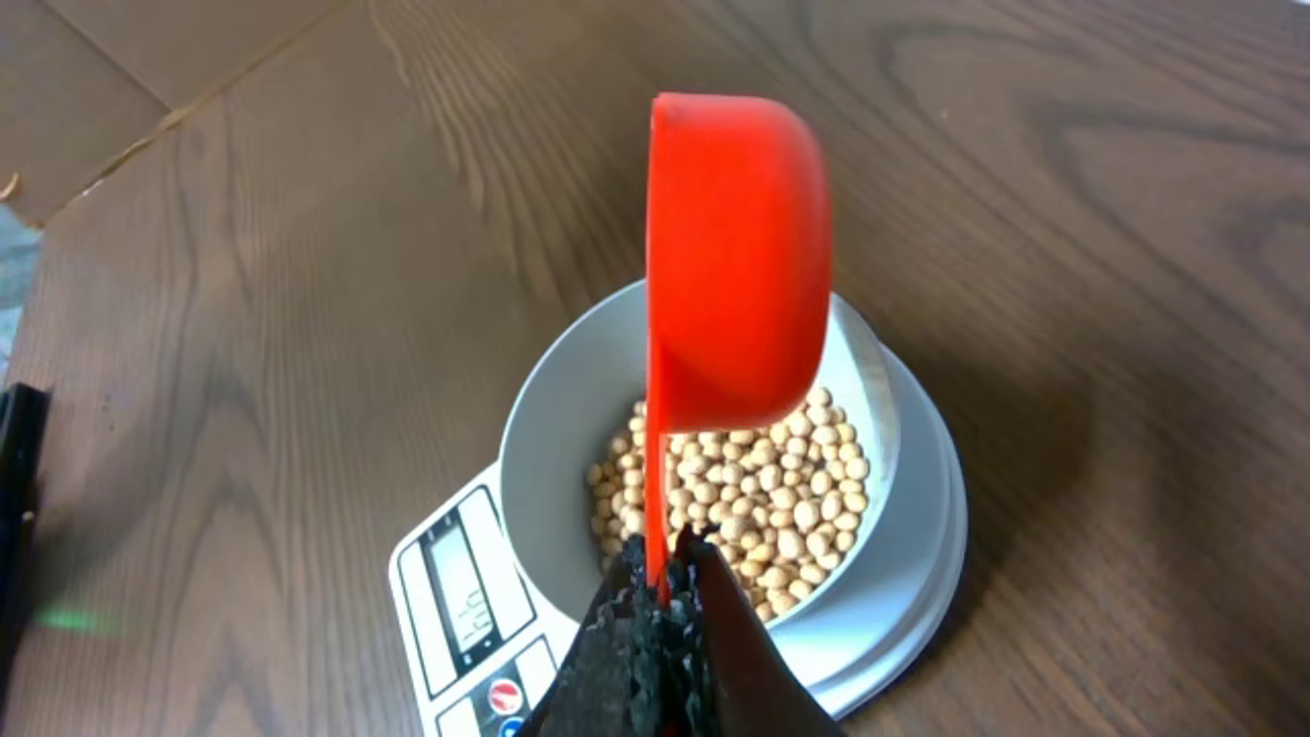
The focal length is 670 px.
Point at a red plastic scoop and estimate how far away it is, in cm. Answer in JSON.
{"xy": [739, 211], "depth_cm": 9.1}
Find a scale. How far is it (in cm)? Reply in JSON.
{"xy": [484, 631], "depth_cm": 25.7}
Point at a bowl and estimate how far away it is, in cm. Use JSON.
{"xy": [584, 385], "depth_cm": 23.4}
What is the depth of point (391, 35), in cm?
65.8
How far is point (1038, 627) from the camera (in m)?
0.205
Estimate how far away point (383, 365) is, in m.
0.395
